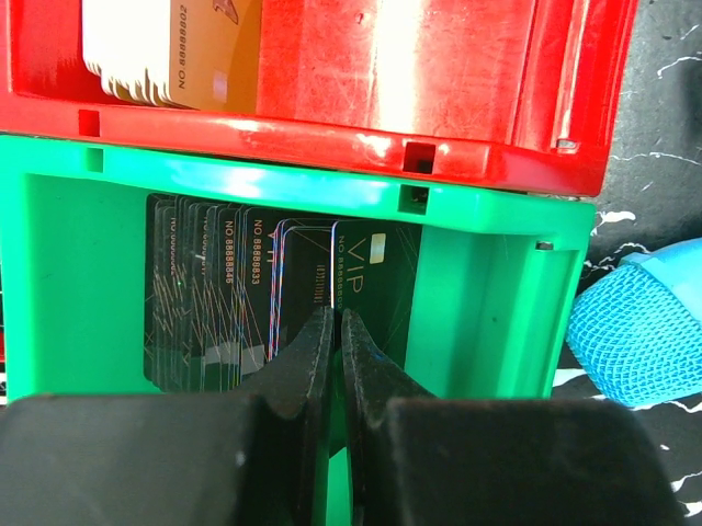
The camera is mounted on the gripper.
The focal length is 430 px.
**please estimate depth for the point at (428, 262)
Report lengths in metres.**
0.177 m

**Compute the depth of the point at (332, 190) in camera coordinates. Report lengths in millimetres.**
107 mm

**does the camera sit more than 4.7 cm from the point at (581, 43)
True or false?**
True

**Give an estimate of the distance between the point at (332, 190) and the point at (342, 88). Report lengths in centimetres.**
8.6 cm

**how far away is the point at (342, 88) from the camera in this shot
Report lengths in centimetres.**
17.4 cm

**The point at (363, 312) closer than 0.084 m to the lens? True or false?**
False

